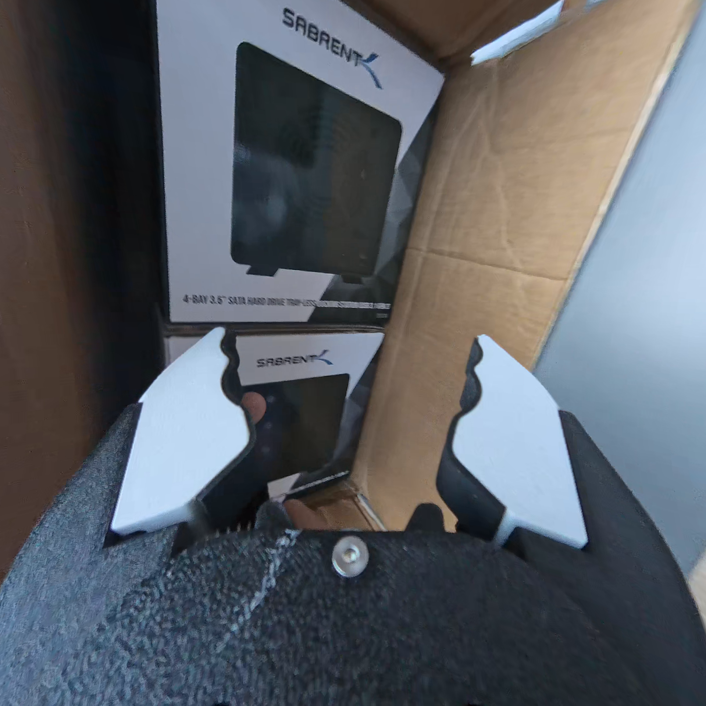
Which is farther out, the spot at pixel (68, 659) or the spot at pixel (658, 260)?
spot at pixel (658, 260)
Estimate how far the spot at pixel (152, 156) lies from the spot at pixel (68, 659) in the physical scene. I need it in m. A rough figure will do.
0.25
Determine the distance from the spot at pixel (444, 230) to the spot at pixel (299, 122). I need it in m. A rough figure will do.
0.16
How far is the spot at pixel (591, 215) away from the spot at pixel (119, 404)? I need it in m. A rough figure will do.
0.38
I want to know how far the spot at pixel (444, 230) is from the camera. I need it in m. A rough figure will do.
0.29
